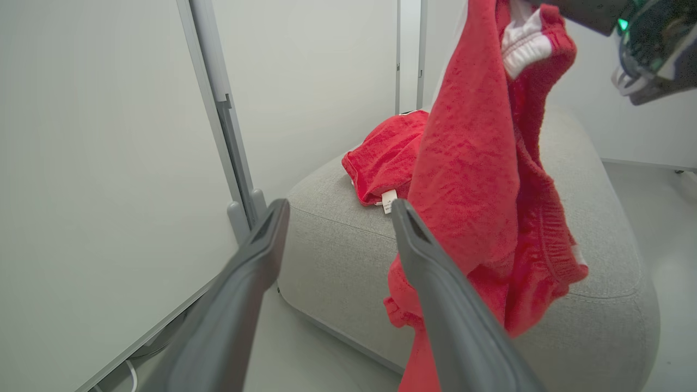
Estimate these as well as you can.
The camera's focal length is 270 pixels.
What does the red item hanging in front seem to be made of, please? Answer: It seems to be made of soft, slightly fuzzy fabric.
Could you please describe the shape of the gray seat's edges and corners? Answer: The gray seat has a blocky shape with softly rounded edges and corners.
Of the surface at (631, 179) and the surface at (71, 302), which has the smaller depth? Answer: The surface at (71, 302).
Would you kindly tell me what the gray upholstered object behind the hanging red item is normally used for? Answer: Sitting on
